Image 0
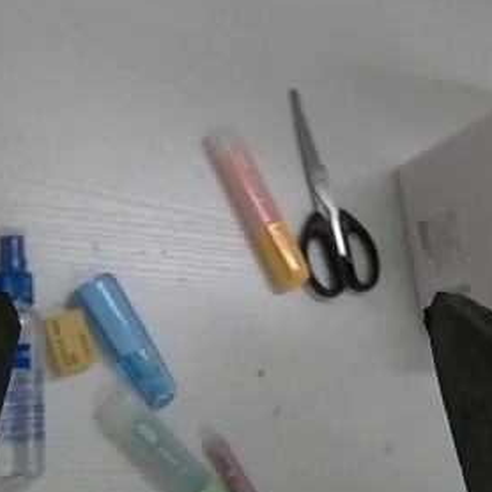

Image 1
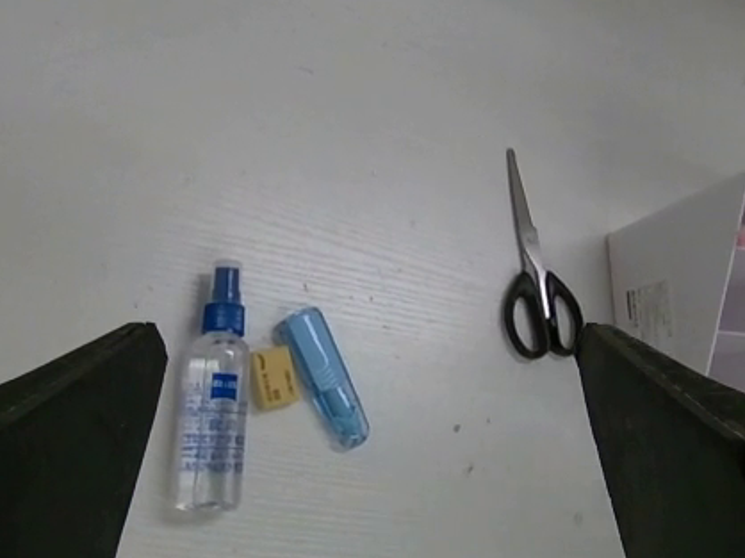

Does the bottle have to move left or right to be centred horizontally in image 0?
Right
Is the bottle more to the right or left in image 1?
Left
